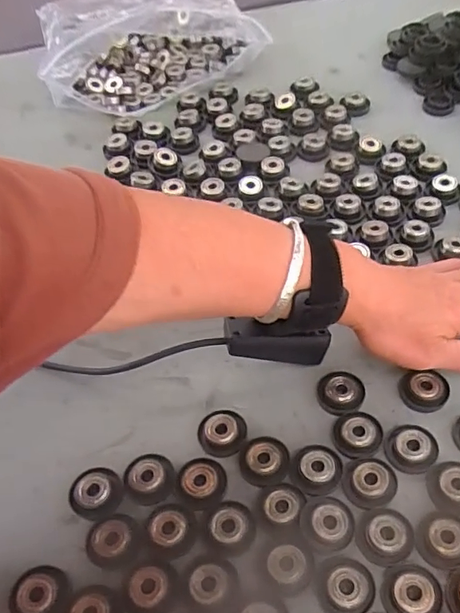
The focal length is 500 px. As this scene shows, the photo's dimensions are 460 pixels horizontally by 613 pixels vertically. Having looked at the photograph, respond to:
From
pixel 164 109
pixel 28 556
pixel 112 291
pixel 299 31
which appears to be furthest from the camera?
pixel 299 31

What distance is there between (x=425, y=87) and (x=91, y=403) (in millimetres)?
492

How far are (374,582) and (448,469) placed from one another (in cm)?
8.5

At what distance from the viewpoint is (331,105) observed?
0.560 meters

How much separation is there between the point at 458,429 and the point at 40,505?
0.278 m

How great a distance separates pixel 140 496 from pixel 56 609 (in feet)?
0.252

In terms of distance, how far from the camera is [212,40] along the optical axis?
2.137 ft

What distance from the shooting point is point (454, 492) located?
0.277 metres

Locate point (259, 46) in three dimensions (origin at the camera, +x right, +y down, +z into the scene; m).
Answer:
(0.036, -0.282, 0.616)

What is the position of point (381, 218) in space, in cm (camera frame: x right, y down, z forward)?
(13.4, -7.3, 44.7)

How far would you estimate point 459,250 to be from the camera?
15.96 inches

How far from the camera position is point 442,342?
313mm

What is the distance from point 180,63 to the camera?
648mm

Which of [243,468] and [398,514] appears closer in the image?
[398,514]

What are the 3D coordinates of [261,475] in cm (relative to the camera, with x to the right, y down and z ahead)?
(2.0, 10.9, 30.1)

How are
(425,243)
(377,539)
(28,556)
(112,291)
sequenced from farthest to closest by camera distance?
(425,243)
(28,556)
(377,539)
(112,291)

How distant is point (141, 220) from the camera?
23.8 centimetres

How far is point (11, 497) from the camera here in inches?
12.58

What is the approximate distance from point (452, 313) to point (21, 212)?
262mm

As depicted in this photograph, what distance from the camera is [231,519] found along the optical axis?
0.278 metres

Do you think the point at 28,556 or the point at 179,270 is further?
the point at 28,556

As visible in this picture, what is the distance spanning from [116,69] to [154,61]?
46mm

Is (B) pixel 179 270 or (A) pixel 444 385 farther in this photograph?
(A) pixel 444 385
